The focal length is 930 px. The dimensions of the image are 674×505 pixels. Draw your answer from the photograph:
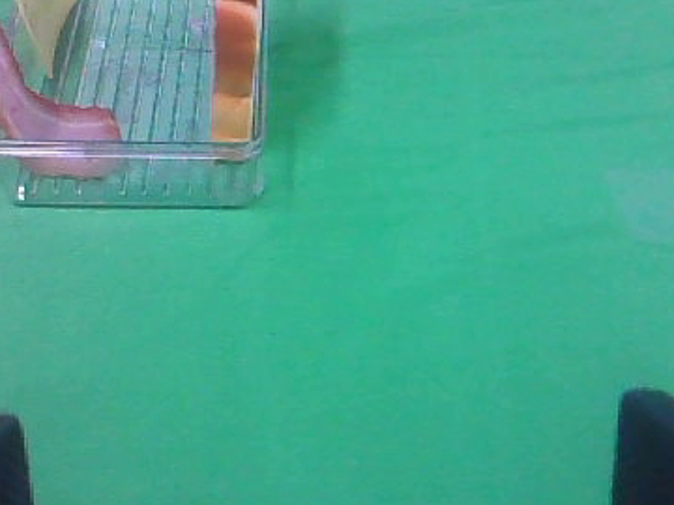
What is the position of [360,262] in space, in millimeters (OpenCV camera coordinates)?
(11, 5, 438)

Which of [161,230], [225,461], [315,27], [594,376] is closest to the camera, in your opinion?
[225,461]

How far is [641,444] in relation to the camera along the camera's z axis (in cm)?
11.3

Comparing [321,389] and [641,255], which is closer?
[321,389]

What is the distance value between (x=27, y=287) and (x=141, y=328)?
0.057 meters

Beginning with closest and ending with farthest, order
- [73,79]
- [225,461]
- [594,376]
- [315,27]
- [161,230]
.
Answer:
[225,461] < [594,376] < [161,230] < [73,79] < [315,27]

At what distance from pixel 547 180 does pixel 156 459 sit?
238 millimetres

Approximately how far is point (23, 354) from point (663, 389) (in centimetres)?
27.2

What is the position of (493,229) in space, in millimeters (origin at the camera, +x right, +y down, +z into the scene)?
(75, -11, 455)

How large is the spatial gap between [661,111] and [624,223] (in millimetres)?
87

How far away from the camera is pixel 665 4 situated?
568 mm

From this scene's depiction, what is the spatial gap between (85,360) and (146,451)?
52 mm

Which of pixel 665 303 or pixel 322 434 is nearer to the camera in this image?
pixel 322 434

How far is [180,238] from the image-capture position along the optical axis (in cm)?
44.1

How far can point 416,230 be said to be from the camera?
0.452 m

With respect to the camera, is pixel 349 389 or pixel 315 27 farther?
pixel 315 27

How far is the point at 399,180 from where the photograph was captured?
1.547ft

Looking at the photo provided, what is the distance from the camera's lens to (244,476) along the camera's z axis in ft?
1.215

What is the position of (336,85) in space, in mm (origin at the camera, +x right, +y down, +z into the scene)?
(-1, -92, 513)

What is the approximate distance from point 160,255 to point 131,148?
0.052 meters

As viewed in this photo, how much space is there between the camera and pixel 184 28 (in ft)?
1.764

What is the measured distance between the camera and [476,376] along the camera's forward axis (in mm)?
403

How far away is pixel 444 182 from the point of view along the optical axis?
472 millimetres
